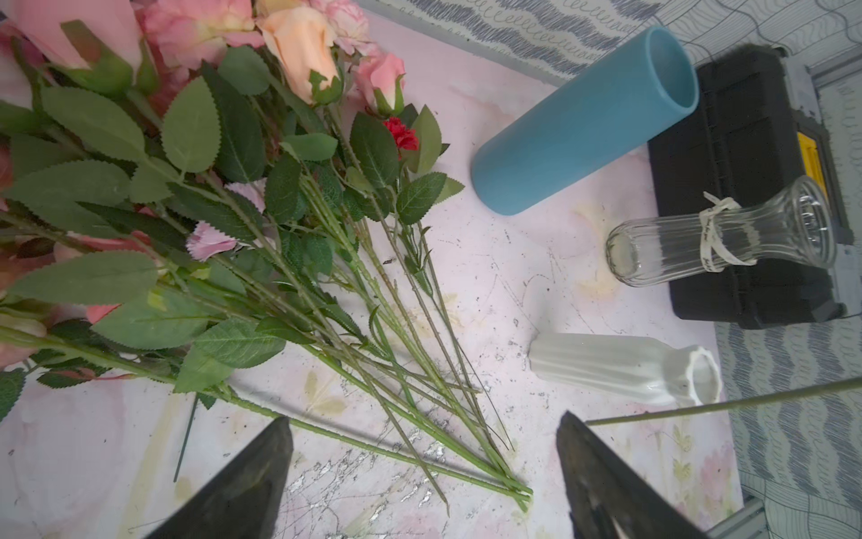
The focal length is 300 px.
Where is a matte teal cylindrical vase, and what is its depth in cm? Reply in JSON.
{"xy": [633, 94], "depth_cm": 23.0}
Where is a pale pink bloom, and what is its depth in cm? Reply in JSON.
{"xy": [193, 28], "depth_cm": 18.0}
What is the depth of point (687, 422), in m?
0.528
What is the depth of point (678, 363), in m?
0.256
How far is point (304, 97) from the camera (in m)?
0.220
